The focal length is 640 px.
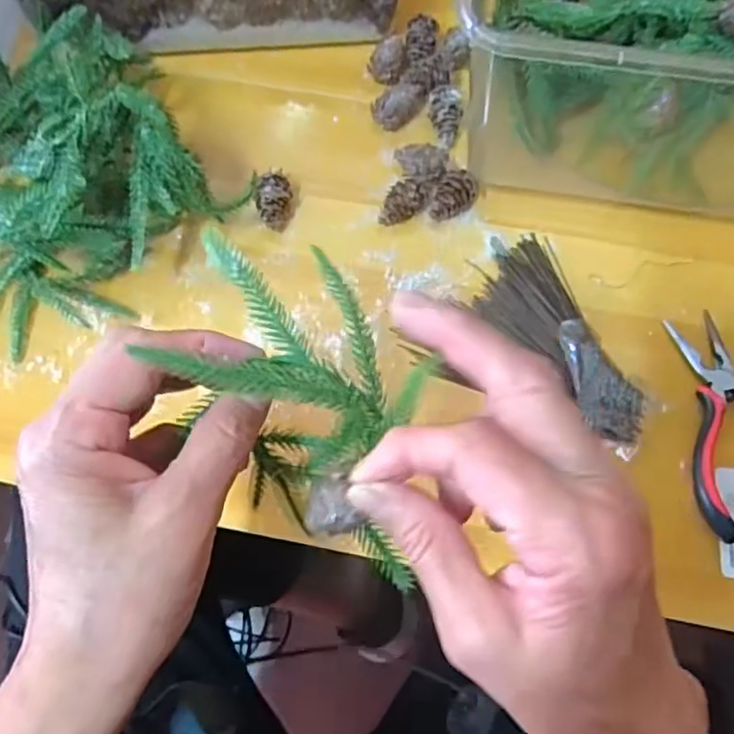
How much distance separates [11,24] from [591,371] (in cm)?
47.1

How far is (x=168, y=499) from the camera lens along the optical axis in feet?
0.659

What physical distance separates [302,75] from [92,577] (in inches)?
14.83

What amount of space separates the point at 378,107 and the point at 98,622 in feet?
1.151

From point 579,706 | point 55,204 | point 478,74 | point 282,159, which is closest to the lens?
point 579,706

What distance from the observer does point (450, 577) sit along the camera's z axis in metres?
0.191

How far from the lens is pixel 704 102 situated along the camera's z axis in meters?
0.395

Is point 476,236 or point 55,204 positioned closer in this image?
point 55,204

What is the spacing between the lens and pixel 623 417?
0.357m

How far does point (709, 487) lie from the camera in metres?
0.348

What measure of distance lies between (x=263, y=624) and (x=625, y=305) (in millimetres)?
613

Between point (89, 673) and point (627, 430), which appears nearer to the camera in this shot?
point (89, 673)

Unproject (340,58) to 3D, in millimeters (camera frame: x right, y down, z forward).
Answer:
(-19, -219, 453)

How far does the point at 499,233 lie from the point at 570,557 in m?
0.276

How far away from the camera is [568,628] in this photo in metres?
0.171

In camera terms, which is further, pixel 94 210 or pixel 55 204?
pixel 94 210

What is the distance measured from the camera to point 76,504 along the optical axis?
0.634 ft

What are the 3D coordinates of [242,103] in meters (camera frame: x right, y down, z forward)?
(-0.087, -0.184, 0.444)

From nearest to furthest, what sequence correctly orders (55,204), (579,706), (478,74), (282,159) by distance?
(579,706) < (55,204) < (478,74) < (282,159)

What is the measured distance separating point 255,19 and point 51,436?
343 mm

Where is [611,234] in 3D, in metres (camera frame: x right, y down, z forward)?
(0.168, -0.091, 0.438)

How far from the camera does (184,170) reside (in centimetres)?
36.2

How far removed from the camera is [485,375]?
0.610 feet
